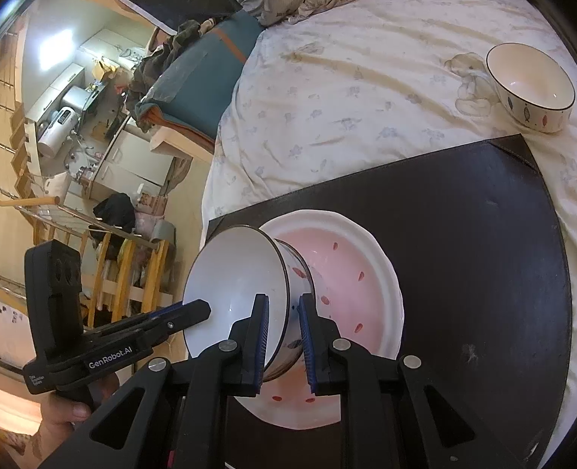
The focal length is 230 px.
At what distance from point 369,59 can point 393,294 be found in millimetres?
381

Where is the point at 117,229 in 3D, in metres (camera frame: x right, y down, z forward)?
(-1.071, -0.043, 1.176)

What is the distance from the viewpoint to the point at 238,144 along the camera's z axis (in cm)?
43.6

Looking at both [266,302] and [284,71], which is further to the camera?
[284,71]

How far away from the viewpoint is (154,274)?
1328mm

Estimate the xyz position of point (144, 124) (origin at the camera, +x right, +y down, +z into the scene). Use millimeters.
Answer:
(-571, -446, 723)

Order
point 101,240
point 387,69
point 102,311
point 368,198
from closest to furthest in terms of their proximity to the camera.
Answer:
point 368,198, point 387,69, point 102,311, point 101,240

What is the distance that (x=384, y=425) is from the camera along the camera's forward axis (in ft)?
0.129

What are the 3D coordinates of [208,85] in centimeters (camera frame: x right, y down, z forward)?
(-21.3, -40.9, 51.2)

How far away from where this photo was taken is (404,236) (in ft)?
0.640

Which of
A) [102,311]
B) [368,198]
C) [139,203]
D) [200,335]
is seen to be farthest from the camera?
[139,203]

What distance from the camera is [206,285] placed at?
0.185 metres

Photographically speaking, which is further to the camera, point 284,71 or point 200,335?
point 284,71

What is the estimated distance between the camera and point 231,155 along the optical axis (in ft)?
1.420

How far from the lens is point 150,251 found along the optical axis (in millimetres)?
1629

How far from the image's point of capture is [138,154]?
6.732 ft

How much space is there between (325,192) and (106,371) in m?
0.271

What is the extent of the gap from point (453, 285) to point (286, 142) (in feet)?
1.028

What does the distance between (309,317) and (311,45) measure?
2.048ft

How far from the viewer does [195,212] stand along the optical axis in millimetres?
1558

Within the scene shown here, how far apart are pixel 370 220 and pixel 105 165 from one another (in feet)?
8.451

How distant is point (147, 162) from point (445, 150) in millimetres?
2694

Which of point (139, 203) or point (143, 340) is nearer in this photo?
point (143, 340)
